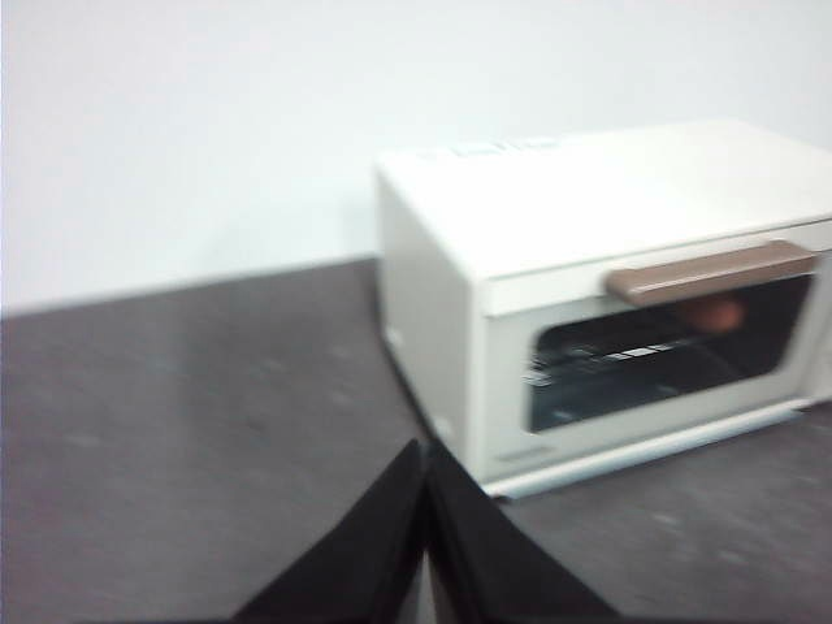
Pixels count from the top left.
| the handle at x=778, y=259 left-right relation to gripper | right |
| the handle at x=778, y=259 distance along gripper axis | 234 mm |
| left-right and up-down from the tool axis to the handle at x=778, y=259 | right: 206 mm; down: 22 mm |
